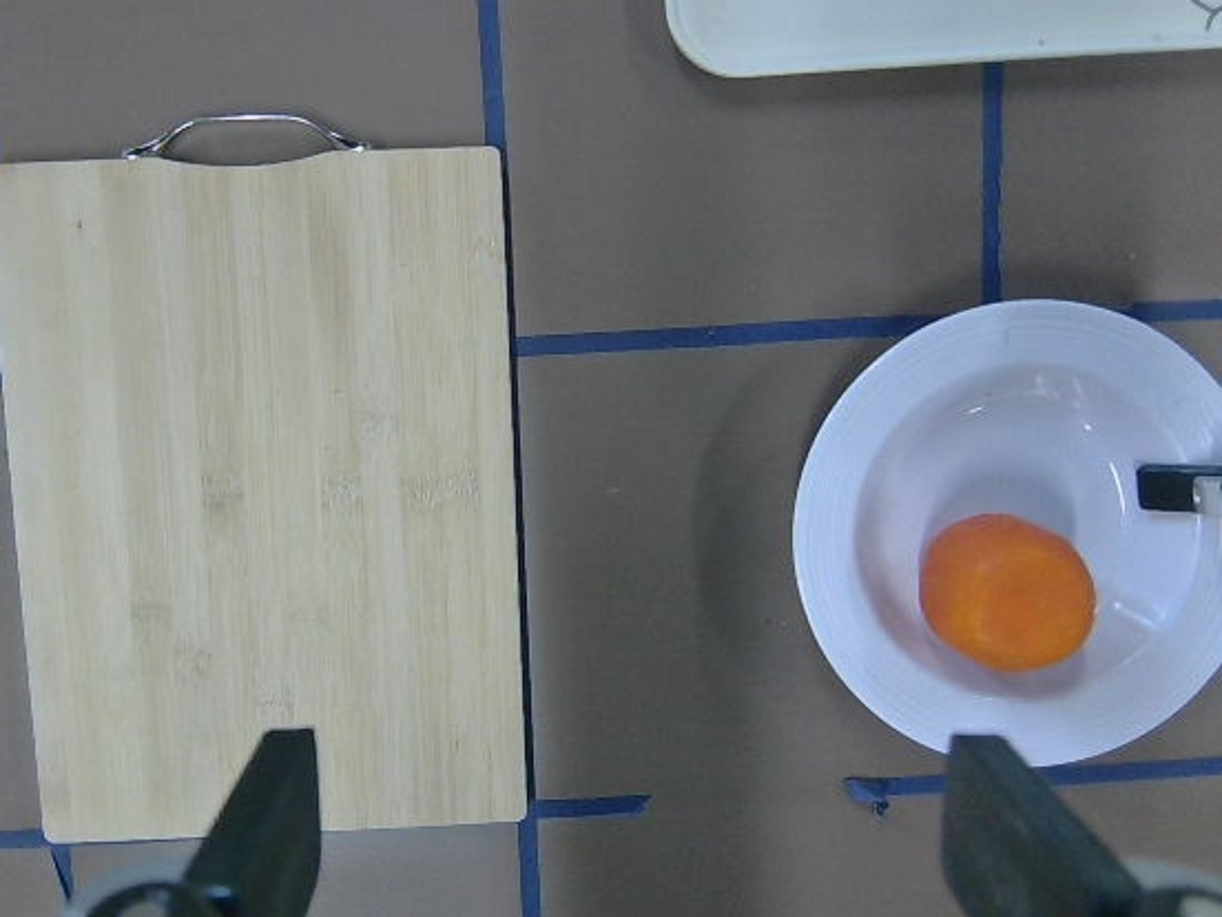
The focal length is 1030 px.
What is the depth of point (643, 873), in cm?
53.3
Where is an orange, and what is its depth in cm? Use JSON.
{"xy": [1008, 588], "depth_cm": 45.1}
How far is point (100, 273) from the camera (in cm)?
48.1
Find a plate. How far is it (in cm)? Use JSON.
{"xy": [1023, 410], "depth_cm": 49.6}
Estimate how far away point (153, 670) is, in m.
0.506
